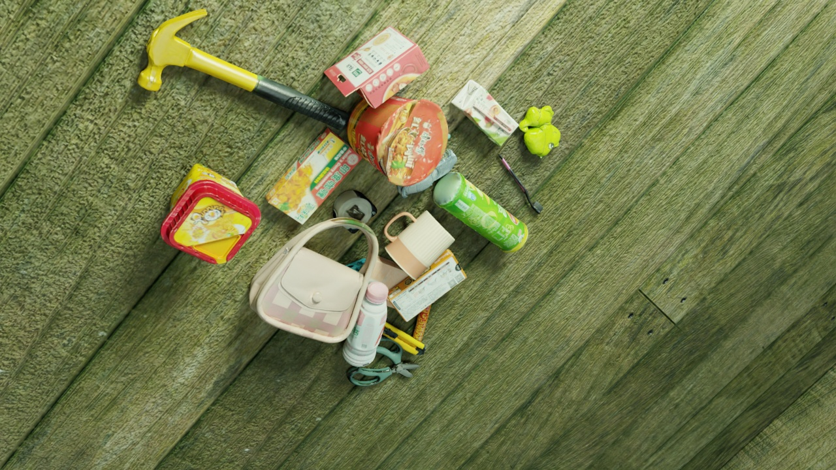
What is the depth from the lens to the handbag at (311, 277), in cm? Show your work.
Opposite edges: (344, 217), (303, 336)
Real size across the view ≈ 22.4 cm
Size in pixels = √((344 − 303)² + (336 − 217)²) = 126 px
Focal length ≈ 600 px
Depth = focal length × real size ÷ size in pixels = 600 × 22.4 ÷ 126 = 106.7 cm
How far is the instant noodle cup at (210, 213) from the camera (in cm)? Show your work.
Opposite edges: (172, 194), (249, 238)
Real size across the view ≈ 13.1 cm
Size in pixels = √((249 − 172)² + (238 − 194)²) = 89 px
Depth = focal length × real size ÷ size in pixels = 600 × 13.1 ÷ 89 = 88.3 cm
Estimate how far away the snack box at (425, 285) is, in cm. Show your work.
Opposite edges: (389, 305), (455, 257)
Real size across the view ≈ 16.2 cm
Size in pixels = √((455 − 389)² + (305 − 257)²) = 82 px
Depth = focal length × real size ÷ size in pixels = 600 × 16.2 ÷ 82 = 118.5 cm
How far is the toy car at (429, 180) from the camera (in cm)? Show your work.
Opposite edges: (401, 196), (456, 154)
Real size across the view ≈ 12.1 cm
Size in pixels = √((456 − 401)² + (196 − 154)²) = 69 px
Depth = focal length × real size ÷ size in pixels = 600 × 12.1 ÷ 69 = 105.2 cm
